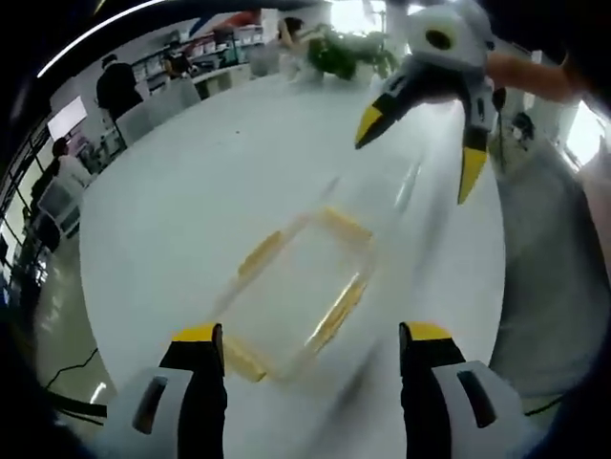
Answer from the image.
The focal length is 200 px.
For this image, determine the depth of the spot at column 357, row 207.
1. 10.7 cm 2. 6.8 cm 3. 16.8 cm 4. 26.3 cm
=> 4
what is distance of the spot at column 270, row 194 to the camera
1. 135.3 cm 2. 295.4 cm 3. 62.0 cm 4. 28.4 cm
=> 4
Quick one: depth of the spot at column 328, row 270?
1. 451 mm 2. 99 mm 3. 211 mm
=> 3
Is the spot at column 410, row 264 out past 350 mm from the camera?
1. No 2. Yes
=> 1
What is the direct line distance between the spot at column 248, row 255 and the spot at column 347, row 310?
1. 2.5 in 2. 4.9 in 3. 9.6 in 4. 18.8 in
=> 2
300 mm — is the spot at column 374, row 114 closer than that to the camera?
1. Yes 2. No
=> 1
